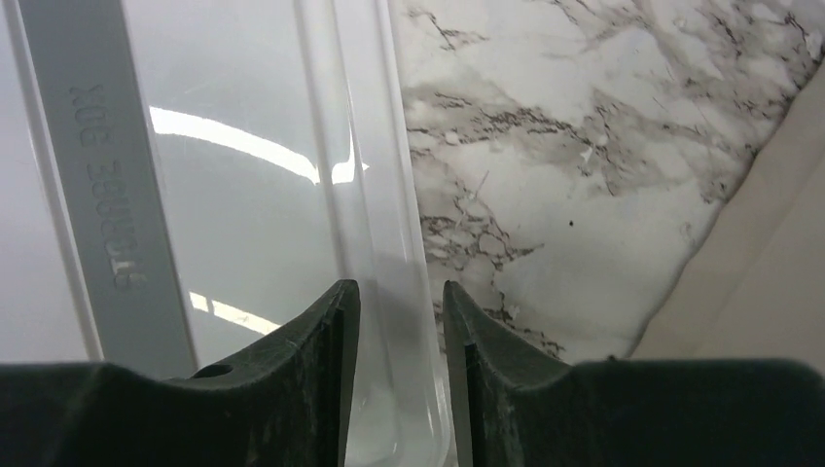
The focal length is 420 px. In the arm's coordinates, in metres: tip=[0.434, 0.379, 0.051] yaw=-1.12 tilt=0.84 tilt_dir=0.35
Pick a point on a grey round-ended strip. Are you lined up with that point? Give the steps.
Grey round-ended strip: pixel (76, 29)
Spot straight below the gripper: (395, 278)
Error right in the image ≈ -0.113 m
Error up in the image ≈ 0.093 m
Image right, in the arm's axes = (cos(yaw), sin(yaw)) = (cos(-1.12), sin(-1.12)) = (0.436, -0.900)
Image up, in the arm's axes = (-sin(yaw), cos(yaw)) = (0.900, 0.436)
Move = error right * image right + error up * image up = -0.113 * (0.436, -0.900) + 0.093 * (0.900, 0.436) = (0.034, 0.142) m
New position = tip + move = (0.434, 0.379) + (0.034, 0.142) = (0.468, 0.521) m
Distance to move = sqrt(0.034^2 + 0.142^2) = 0.146 m
Lined up (within 0.02 m)? 0.146 >= 0.02, so no
